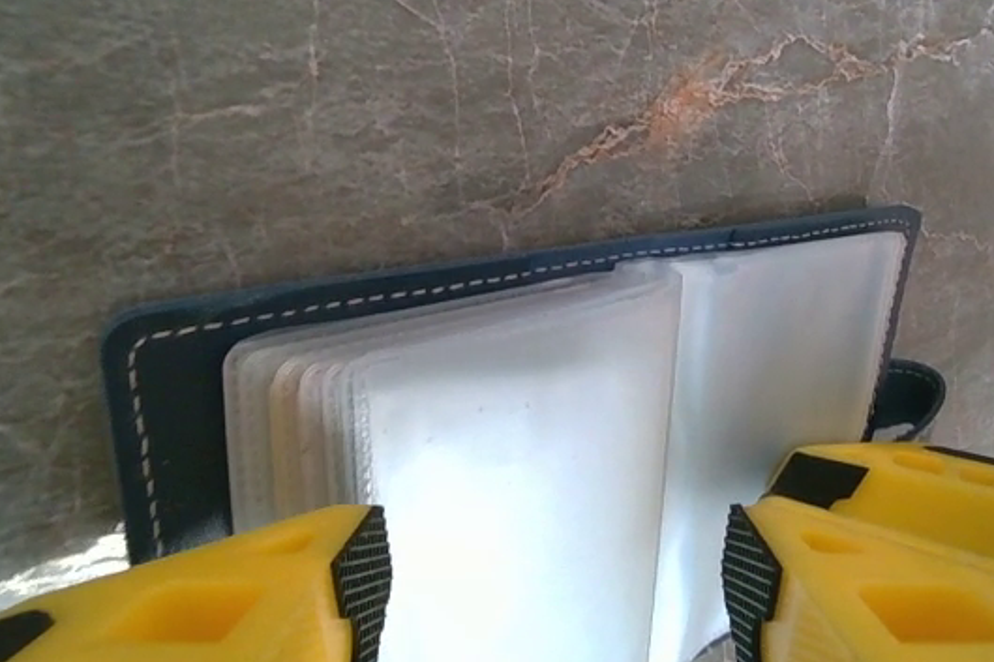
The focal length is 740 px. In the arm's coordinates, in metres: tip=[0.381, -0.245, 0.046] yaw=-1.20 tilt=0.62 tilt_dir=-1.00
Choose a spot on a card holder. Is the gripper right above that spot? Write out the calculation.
Card holder: pixel (165, 349)
Spot straight below the gripper: (480, 467)
Error right in the picture ≈ -0.036 m
Error up in the picture ≈ 0.025 m
Picture right, in the arm's axes = (cos(yaw), sin(yaw)) = (cos(-1.20), sin(-1.20)) = (0.362, -0.932)
Picture up, in the arm's axes = (-sin(yaw), cos(yaw)) = (0.932, 0.362)
Move = error right * picture right + error up * picture up = -0.036 * (0.362, -0.932) + 0.025 * (0.932, 0.362) = (0.010, 0.043) m
Target = tip + move = (0.381, -0.245) + (0.010, 0.043) = (0.391, -0.202) m
Length of the move = sqrt(0.010^2 + 0.043^2) = 0.044 m
Lined up (within 0.02 m)? 0.044 >= 0.02, so no
